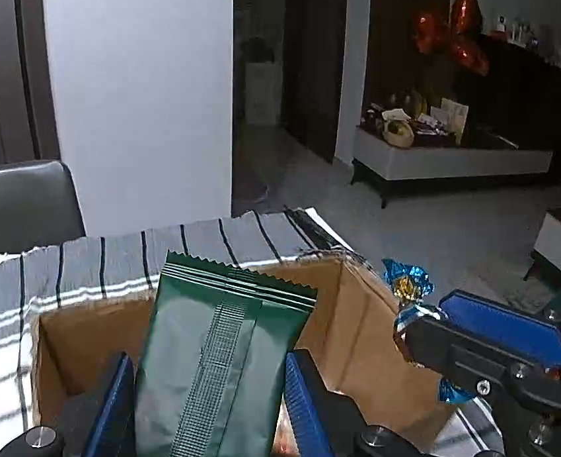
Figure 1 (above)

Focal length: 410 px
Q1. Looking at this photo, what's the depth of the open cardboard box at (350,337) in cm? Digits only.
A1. 32.1

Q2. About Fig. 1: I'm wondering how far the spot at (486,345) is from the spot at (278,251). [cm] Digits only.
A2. 47.4

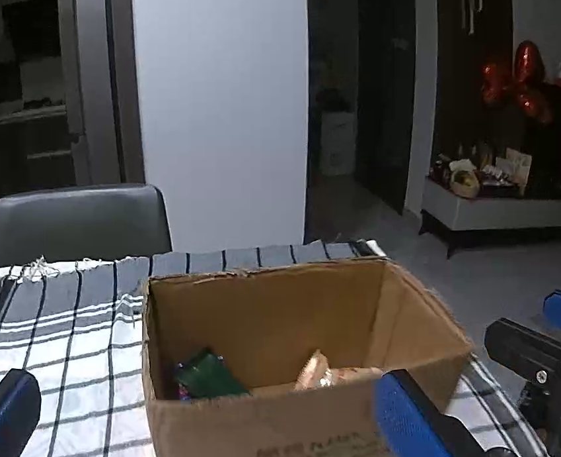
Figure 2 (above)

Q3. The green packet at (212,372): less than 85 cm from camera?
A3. Yep.

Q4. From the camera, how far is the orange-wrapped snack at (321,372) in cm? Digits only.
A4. 39.0

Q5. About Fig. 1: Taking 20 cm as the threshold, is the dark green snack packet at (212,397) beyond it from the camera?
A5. Nope.

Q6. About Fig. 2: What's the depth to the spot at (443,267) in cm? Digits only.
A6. 224.3

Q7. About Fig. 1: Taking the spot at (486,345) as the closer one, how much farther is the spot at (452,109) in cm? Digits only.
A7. 228.8

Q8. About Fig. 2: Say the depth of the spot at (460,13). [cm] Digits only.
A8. 211.5

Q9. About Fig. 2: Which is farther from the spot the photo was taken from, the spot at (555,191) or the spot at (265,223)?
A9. spot at (555,191)

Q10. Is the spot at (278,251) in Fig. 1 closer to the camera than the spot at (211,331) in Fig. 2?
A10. Nope.

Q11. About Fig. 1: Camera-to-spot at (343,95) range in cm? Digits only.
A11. 264.6

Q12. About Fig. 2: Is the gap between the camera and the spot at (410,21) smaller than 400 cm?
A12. Yep.

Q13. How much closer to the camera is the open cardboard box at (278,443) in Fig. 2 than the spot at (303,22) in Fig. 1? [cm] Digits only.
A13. 266.4

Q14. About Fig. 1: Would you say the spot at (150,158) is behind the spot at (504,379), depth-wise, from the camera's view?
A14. Yep.

